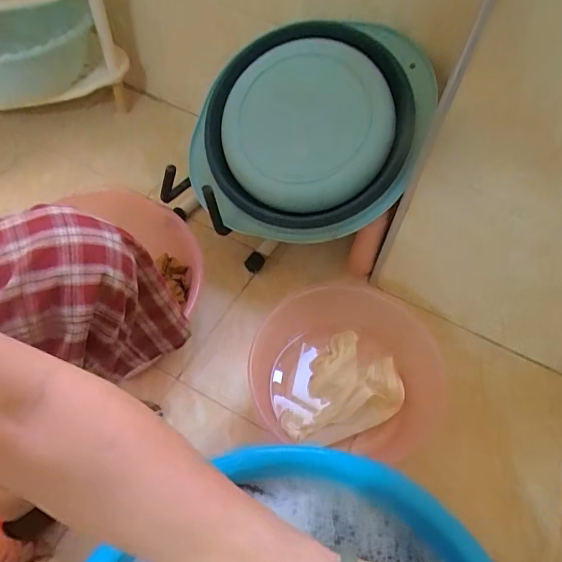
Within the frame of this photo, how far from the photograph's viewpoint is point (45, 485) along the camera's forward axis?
0.860 feet

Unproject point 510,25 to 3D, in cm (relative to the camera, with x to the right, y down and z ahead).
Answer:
(24.2, -27.0, 48.5)

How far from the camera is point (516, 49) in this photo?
1.639 feet

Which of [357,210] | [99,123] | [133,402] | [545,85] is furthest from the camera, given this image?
[99,123]

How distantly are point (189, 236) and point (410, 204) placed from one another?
0.36 m

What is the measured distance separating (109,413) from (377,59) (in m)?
0.67

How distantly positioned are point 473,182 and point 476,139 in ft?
0.20

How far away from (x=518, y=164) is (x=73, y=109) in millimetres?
898

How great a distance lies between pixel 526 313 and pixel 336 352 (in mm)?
318

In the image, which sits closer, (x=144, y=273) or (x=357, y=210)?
(x=144, y=273)

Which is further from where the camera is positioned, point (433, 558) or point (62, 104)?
point (62, 104)

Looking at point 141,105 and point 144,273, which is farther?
point 141,105

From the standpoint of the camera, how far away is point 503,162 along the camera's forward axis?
58.1cm

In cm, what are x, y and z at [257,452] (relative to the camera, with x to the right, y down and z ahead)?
(-2.8, 20.6, 55.3)

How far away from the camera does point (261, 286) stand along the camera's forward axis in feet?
2.73

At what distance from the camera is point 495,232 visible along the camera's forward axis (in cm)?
66.3

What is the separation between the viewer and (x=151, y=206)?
0.80 meters

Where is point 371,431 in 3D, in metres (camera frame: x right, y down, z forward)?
(0.142, 0.236, 0.720)

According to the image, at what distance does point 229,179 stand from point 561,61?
1.541 ft

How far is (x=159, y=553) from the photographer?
0.930 feet

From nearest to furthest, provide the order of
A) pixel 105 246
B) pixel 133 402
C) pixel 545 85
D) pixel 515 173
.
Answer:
pixel 133 402
pixel 105 246
pixel 545 85
pixel 515 173

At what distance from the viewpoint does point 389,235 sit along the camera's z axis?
0.78 metres

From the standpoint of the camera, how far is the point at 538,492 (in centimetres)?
71.2
